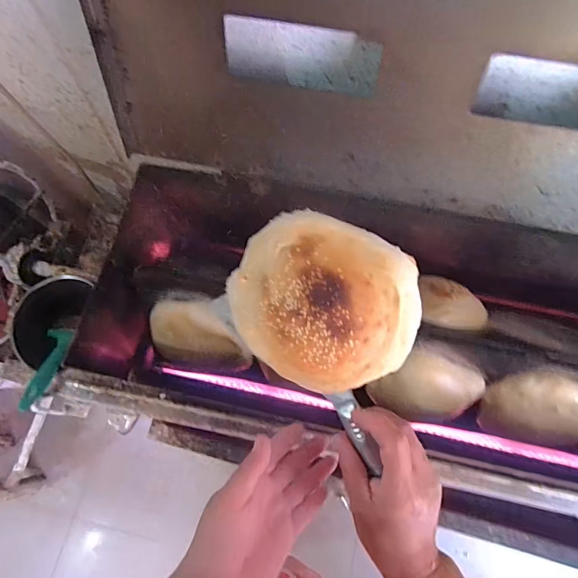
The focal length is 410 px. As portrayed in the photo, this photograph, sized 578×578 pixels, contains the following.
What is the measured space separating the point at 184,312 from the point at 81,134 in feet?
1.40

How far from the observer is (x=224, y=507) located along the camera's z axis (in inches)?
12.22

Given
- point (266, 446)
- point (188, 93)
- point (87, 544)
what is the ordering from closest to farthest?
point (266, 446)
point (188, 93)
point (87, 544)

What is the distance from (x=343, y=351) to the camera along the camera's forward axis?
299 mm

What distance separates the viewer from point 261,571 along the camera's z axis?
0.31 meters

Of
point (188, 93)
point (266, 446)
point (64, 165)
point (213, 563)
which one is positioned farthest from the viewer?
point (64, 165)

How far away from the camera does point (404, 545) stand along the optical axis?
1.011 ft

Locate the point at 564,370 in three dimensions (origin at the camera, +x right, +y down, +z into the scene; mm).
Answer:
(311, 92, 460)

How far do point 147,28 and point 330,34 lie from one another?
188 mm

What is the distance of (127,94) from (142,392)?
428 mm

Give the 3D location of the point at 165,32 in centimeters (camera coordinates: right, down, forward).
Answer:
(-12.6, -26.2, 41.6)

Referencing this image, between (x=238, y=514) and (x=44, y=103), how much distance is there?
67.8cm

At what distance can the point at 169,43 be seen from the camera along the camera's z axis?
0.42 m

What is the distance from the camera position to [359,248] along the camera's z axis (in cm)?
28.9

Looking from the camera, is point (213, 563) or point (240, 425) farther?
point (240, 425)

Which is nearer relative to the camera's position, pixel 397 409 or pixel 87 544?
pixel 397 409

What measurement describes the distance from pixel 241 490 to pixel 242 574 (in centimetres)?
5.5

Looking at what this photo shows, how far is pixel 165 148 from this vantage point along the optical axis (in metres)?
0.52

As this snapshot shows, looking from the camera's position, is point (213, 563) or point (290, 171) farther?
point (290, 171)

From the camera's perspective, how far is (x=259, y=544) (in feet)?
1.05

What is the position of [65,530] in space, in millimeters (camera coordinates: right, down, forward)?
(-641, 693, 1168)

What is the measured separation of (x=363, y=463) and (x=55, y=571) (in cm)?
123.9

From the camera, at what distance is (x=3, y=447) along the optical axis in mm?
1056
